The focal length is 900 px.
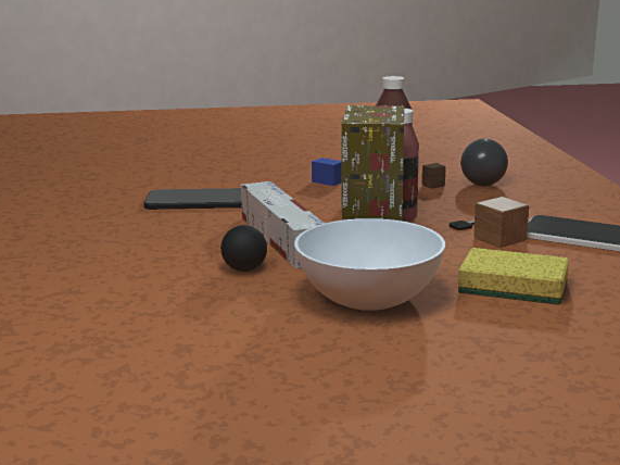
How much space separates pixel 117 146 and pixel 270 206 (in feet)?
1.869

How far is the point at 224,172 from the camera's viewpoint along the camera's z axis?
4.486 feet

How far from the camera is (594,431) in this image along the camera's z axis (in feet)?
2.155

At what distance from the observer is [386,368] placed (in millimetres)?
759

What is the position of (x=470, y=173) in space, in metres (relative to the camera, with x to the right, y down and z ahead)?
(0.224, -0.083, 1.254)

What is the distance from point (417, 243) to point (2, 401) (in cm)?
42.7

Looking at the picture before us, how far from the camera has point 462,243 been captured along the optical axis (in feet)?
3.447

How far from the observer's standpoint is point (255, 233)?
37.88 inches

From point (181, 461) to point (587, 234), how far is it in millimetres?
610

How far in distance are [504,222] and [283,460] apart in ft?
1.613

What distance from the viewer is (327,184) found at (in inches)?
50.93

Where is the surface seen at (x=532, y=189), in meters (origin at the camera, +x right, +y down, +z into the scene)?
(0.312, -0.060, 1.259)

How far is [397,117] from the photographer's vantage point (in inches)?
39.10

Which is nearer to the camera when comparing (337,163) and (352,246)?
(352,246)

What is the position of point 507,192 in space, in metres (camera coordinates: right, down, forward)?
(0.274, -0.055, 1.245)

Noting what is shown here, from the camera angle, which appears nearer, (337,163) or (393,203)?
(393,203)

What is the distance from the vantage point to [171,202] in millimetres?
1195

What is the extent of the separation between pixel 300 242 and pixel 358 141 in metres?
0.146

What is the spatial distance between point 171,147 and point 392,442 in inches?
37.94

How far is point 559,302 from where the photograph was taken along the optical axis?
0.877 m
